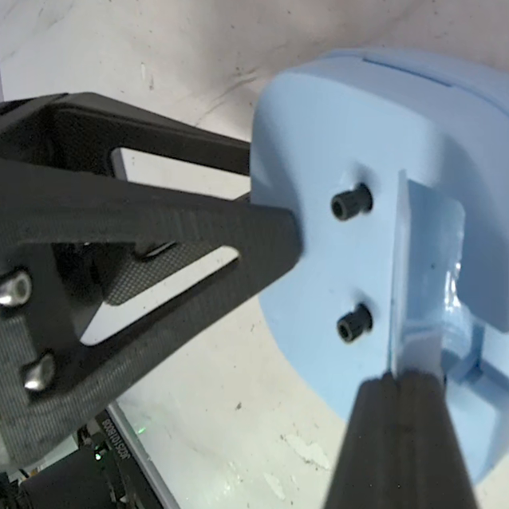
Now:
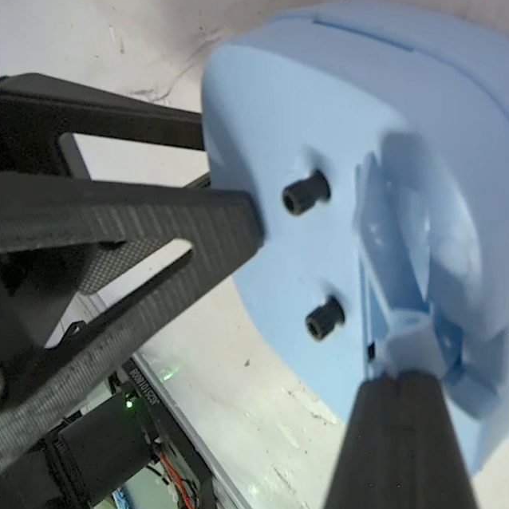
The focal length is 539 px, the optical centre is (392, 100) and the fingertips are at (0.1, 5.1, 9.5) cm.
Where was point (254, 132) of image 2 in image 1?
[303, 150]
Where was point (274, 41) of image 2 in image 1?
[329, 71]
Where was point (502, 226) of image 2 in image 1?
out of view
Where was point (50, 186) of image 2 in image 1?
[122, 187]
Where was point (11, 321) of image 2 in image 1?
[63, 315]
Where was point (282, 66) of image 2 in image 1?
[339, 91]
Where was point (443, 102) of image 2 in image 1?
[480, 126]
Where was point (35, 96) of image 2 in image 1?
[96, 112]
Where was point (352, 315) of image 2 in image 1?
[380, 320]
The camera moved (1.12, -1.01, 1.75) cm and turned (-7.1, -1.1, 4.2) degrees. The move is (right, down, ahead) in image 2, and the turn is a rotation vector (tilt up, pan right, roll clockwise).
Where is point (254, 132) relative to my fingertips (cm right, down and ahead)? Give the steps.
Same point in image 1: (303, 150)
Lens distortion: small
With the camera's turn undone = (303, 150) rotated by (7.1, 1.1, -4.2) degrees = (315, 89)
Disparity in x = 315 - 254 = 61 px
Pixels from centre = 315 - 392 = -77 px
Depth = (focal length * move right - pixels from centre * move ahead) / disparity = (539 * 1.12 - (-77) * 1.75) / 61 = (603.68 - (-134.75)) / 61 = 738.43 / 61 = 12.1 cm
Right of the camera = (x - centre x) * depth / focal length = (254 - 392) * 12.1 / 539 = -3.1 cm
Down from the camera = (y - centre y) * depth / focal length = (132 - 100) * 12.1 / 539 = 0.7 cm
Offset = (right, down, depth) - fingertips = (-3.1, 0.7, 12.1) - (0.1, 5.1, 9.5) = (-3.2, -4.4, 2.6) cm
Between the fingers? no
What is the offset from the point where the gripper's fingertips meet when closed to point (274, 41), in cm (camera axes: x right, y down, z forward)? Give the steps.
Same point in image 1: (329, 71)
Lens distortion: small
With the camera's turn undone = (329, 71) rotated by (7.1, 1.1, -4.2) degrees = (334, 8)
Disparity in x = 334 - 274 = 60 px
Pixels from centre = 334 - 392 = -58 px
Depth = (focal length * move right - pixels from centre * move ahead) / disparity = (539 * 1.12 - (-58) * 1.75) / 60 = (603.68 - (-101.5)) / 60 = 705.18 / 60 = 11.8 cm
Right of the camera = (x - centre x) * depth / focal length = (274 - 392) * 11.8 / 539 = -2.6 cm
Down from the camera = (y - centre y) * depth / focal length = (41 - 100) * 11.8 / 539 = -1.3 cm
Offset = (right, down, depth) - fingertips = (-2.6, -1.3, 11.8) - (0.1, 5.1, 9.5) = (-2.7, -6.4, 2.3) cm
Between the fingers? no
